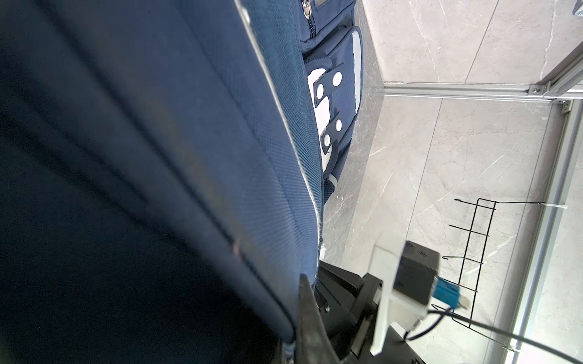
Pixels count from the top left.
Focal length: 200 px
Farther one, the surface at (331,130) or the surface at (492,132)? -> the surface at (492,132)
